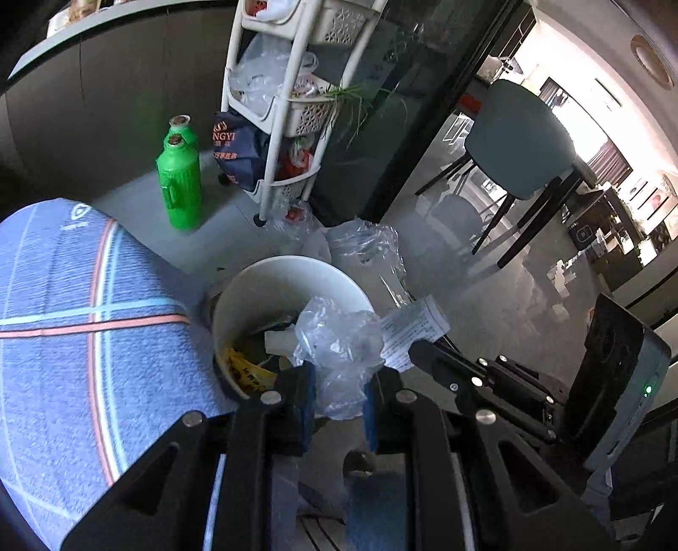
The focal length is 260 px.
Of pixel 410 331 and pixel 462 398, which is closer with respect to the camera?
pixel 462 398

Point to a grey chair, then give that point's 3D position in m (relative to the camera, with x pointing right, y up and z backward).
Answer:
(521, 144), at (0.800, 0.606, -0.823)

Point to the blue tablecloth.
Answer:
(64, 339)

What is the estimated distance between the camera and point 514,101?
702mm

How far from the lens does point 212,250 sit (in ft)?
2.614

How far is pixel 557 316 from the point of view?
1.449 m

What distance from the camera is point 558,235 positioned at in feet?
7.454

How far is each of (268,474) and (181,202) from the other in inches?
33.25

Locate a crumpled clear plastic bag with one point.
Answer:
[339, 343]

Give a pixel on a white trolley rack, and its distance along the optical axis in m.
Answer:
(279,106), 0.520 m

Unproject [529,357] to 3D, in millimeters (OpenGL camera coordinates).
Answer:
(1069, -421, -1135)

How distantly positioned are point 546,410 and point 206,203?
107.0 cm

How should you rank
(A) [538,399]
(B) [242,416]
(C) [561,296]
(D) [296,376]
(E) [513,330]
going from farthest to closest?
(C) [561,296] > (E) [513,330] > (A) [538,399] > (D) [296,376] > (B) [242,416]

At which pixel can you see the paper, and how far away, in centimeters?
[415,326], 17.7 centimeters

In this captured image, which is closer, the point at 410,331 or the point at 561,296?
the point at 410,331

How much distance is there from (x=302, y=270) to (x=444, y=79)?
0.542 metres

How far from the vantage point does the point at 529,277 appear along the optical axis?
1.503 m

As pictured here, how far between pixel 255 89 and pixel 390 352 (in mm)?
778

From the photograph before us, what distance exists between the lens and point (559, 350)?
1.290 metres

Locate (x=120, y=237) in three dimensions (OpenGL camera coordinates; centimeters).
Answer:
(-19.2, 3.8, -16.6)

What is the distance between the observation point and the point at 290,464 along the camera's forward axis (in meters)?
0.418

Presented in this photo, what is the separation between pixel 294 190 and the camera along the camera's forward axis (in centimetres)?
85.3

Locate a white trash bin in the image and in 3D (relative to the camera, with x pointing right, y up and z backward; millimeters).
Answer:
(237, 309), at (-133, -36, -323)
